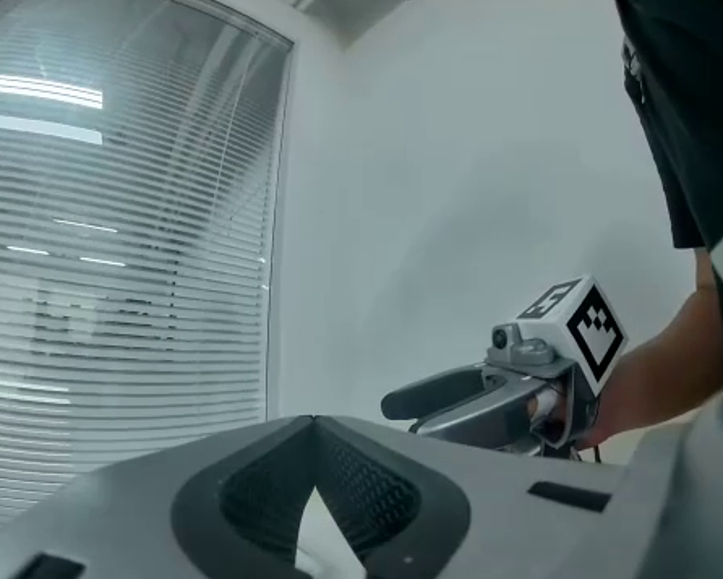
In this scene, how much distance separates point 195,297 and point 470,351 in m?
0.67

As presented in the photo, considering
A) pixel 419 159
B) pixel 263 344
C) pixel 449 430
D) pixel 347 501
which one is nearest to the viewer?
pixel 347 501

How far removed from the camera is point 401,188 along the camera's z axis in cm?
76.0

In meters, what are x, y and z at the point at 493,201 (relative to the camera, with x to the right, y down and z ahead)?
(0.333, -0.216, 0.572)

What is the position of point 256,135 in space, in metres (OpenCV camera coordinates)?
(-0.312, -0.489, 0.649)

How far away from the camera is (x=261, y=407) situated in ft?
1.88

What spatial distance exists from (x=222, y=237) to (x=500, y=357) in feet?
2.02

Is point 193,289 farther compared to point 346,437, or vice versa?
point 193,289

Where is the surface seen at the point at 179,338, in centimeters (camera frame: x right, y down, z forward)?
(-40.4, 11.0, 44.9)

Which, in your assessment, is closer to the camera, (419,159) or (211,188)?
(211,188)

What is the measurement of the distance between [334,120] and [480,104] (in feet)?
1.95

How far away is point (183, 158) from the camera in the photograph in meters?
0.48

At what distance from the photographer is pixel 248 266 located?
0.60 metres

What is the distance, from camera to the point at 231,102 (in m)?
0.59

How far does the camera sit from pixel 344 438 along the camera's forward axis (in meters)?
0.08

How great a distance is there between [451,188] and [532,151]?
0.753 feet

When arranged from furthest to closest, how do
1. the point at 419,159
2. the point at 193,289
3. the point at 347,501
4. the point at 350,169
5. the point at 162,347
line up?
the point at 350,169 > the point at 419,159 > the point at 193,289 > the point at 162,347 > the point at 347,501

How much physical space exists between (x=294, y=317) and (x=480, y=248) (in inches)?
20.69

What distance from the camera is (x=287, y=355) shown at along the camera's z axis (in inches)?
25.34

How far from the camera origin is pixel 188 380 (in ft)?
1.48

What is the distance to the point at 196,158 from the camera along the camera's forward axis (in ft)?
1.66

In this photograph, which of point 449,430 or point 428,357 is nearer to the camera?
point 449,430

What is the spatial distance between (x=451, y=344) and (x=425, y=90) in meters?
0.83
